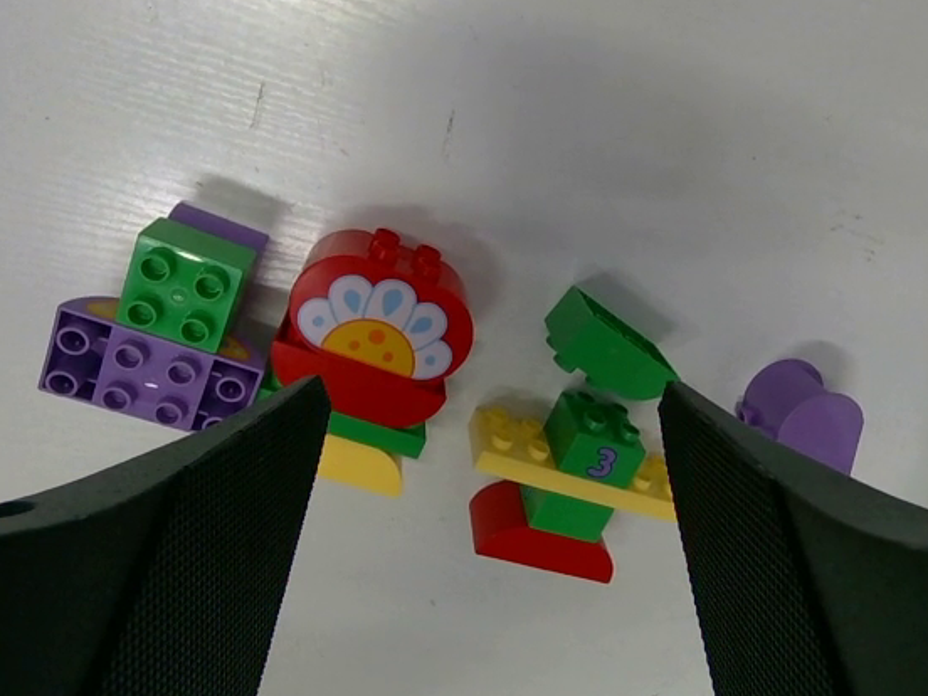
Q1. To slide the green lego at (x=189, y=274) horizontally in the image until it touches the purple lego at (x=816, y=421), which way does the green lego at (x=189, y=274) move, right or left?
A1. right

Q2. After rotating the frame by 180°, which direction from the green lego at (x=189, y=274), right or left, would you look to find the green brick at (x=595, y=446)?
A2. left

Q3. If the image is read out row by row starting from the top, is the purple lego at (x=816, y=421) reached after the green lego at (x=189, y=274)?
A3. yes

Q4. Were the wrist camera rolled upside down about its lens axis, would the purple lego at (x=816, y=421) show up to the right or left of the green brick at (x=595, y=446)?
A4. left

